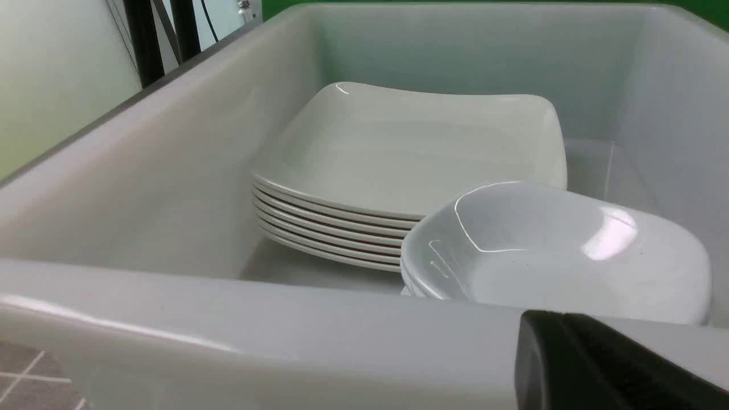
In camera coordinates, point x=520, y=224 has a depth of 271 millimetres.
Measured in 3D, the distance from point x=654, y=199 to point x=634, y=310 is 289 millimetres.
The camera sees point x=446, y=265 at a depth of 249 millimetres.
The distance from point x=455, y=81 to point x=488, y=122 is 121 millimetres.
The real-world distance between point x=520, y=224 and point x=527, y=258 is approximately 23 millimetres.
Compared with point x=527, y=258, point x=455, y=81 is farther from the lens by 328 millimetres.
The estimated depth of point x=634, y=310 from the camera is 216 millimetres.
